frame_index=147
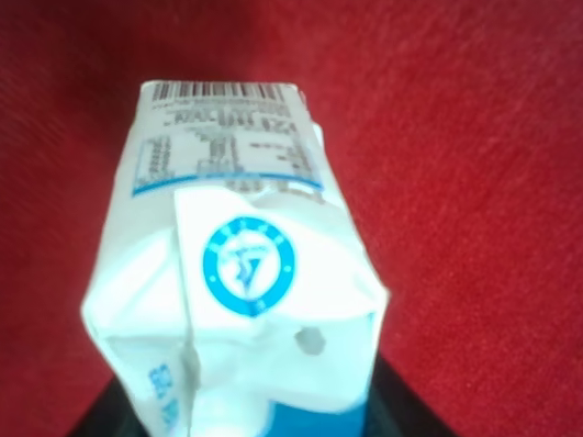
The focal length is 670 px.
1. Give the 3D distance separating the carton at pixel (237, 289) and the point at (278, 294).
approx 0.6 centimeters
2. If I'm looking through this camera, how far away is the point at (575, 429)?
30.3 centimeters from the camera.
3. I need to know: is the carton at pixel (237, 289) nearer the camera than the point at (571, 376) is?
Yep.
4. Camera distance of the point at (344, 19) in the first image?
23.1 centimeters.
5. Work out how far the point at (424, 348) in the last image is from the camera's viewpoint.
The point at (424, 348) in the last image sits about 27.8 centimeters away.
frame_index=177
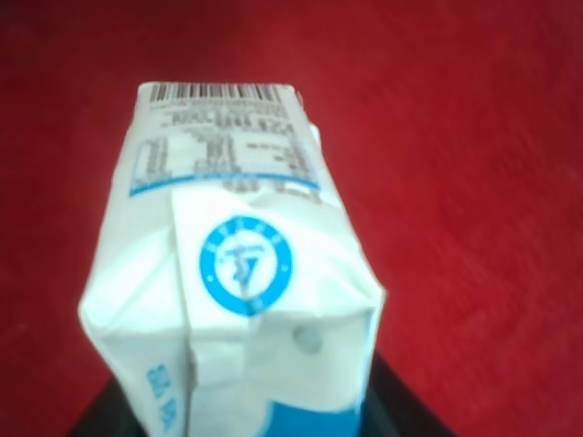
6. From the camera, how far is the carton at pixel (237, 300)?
About 8.8 centimeters from the camera.
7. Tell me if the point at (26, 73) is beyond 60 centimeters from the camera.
Nope.
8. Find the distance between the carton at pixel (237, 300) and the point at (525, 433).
That's roughly 30.3 centimeters.
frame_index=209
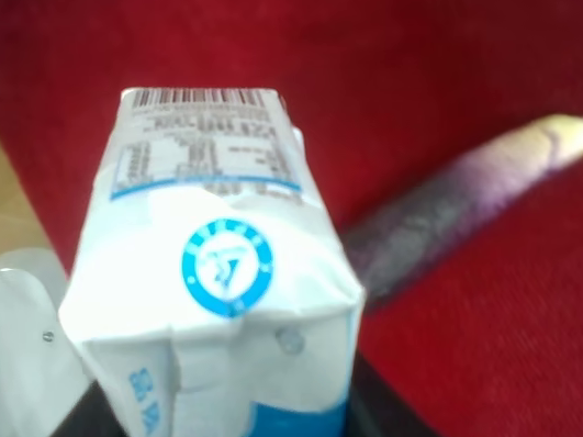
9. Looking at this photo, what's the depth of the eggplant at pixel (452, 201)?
Approximately 31.7 centimeters.
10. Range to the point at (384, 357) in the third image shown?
Estimated at 34.5 centimeters.
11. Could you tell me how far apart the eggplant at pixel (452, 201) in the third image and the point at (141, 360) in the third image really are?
~25.0 centimeters
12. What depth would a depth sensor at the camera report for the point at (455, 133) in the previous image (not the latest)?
I'd estimate 32.9 centimeters.
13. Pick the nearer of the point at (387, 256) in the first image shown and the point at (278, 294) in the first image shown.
Looks like the point at (278, 294) in the first image shown.
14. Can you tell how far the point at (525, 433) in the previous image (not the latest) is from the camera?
Looks like 34.5 centimeters.
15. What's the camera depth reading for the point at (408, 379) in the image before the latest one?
It's roughly 33.5 centimeters from the lens.
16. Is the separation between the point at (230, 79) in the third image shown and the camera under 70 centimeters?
Yep.
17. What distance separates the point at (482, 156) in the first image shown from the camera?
It's 25.5 centimeters away.
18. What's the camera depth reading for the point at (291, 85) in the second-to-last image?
31.7 centimeters from the camera.
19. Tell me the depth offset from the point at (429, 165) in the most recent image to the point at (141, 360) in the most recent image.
Around -27.1 centimeters, I think.
